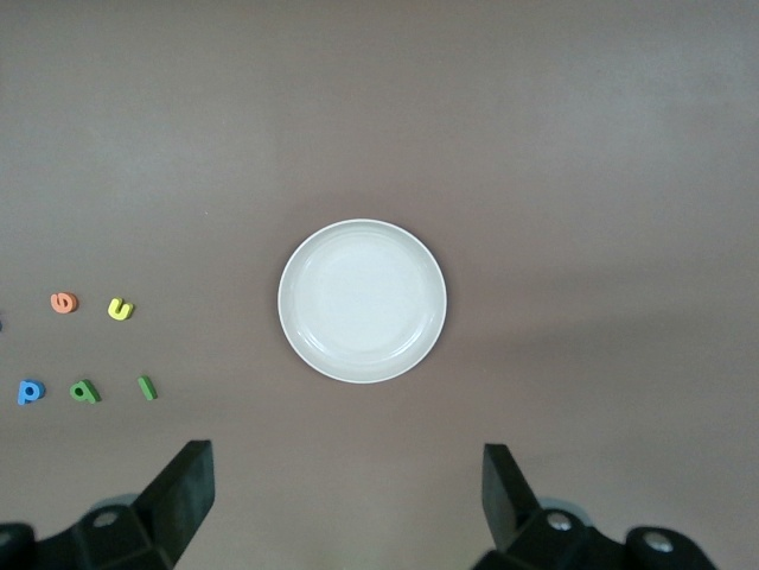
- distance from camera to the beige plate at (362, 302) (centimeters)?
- 56.2cm, roughly.
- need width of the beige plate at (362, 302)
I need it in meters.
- Maybe 0.200m.
